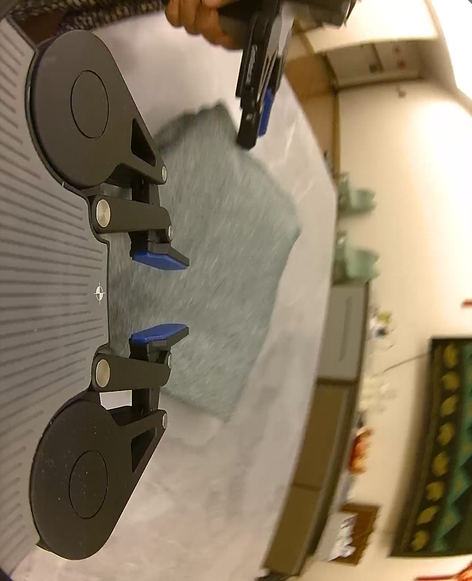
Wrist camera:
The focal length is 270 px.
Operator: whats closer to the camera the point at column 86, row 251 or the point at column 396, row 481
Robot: point at column 86, row 251
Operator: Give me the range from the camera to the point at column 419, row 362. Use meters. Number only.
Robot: 1.37
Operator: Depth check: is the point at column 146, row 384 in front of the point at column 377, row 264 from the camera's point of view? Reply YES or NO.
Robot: YES
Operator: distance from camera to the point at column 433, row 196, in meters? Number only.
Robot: 1.88
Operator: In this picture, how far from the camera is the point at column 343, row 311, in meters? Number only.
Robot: 1.51
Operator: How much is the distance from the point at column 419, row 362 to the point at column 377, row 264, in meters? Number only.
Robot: 0.85
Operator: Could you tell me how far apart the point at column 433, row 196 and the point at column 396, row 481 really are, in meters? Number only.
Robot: 2.34
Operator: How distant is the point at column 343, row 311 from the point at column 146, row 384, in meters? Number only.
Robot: 1.58
